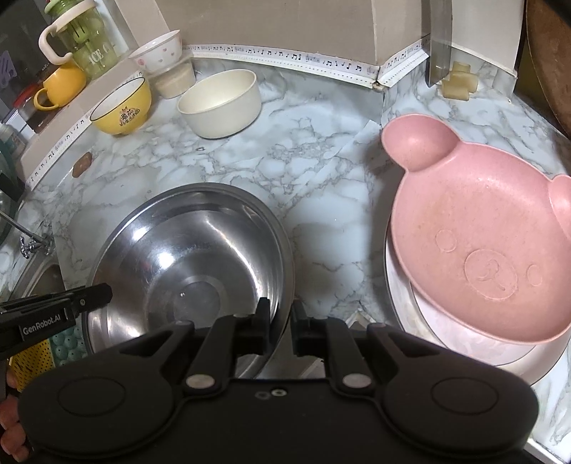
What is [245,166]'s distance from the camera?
0.296m

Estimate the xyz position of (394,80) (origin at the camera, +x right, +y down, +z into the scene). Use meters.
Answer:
(0.131, -0.185, 0.242)

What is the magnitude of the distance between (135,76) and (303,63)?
1.295 feet

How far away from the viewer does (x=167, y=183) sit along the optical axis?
1.038ft

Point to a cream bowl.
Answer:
(219, 104)

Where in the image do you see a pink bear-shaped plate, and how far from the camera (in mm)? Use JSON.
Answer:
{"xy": [478, 250], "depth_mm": 171}

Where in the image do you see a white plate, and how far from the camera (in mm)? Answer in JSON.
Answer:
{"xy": [428, 321], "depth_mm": 157}

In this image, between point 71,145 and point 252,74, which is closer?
point 252,74

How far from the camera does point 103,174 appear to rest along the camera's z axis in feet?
1.246

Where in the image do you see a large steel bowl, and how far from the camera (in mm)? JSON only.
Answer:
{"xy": [186, 264], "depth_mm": 210}

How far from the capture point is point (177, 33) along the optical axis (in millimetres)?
348

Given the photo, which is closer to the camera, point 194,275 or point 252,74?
point 194,275

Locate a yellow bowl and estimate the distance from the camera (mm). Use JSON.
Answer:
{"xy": [121, 105], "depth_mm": 345}

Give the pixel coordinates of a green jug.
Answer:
[82,39]

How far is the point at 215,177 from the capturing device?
0.981 ft

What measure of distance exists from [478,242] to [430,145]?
0.095 metres

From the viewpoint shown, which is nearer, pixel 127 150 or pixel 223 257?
pixel 223 257

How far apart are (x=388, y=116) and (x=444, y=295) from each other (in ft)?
0.745

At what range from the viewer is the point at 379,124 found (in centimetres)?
28.1

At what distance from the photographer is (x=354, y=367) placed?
2.47 inches

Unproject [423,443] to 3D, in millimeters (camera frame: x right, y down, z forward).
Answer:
(27, 37, 33)

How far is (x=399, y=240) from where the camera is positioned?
0.170 metres

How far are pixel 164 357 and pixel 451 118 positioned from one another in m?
0.387
